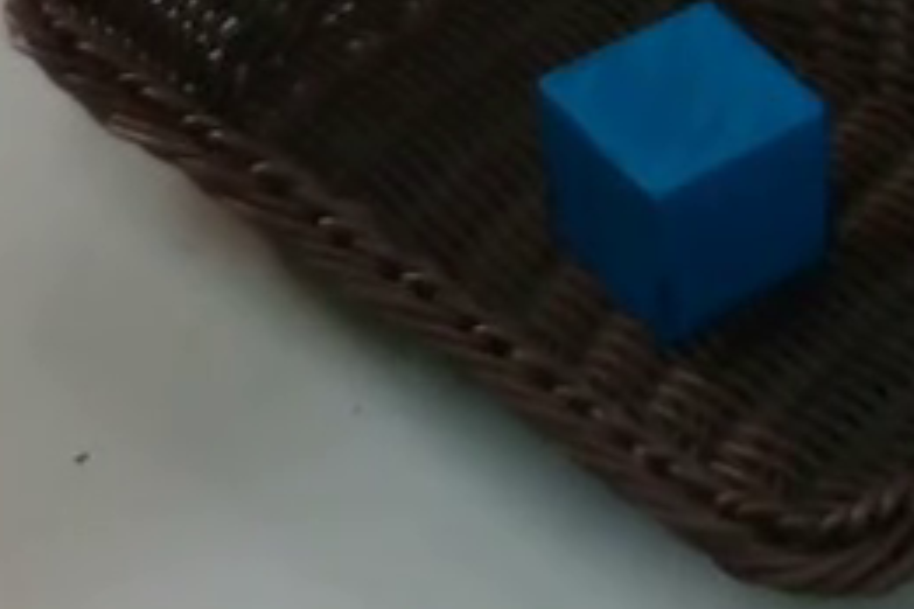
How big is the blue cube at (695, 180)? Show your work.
Physical size ≈ 6.8 cm
Edge pixels: (625, 40), (753, 297)
Apparent size = sqrt((753 - 625)^2 + (297 - 40)^2) = 287 px
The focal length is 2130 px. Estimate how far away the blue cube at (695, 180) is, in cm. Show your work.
Distance from the camera = focal length * physical size / apparent size = 2130 * 6.8 / 287 = 50.5 cm
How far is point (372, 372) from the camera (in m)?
0.52
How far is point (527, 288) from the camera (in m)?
0.52
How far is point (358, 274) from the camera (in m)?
0.47
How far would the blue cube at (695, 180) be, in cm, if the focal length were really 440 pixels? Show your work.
Distance from the camera = focal length * physical size / apparent size = 440 * 6.8 / 287 = 10.4 cm
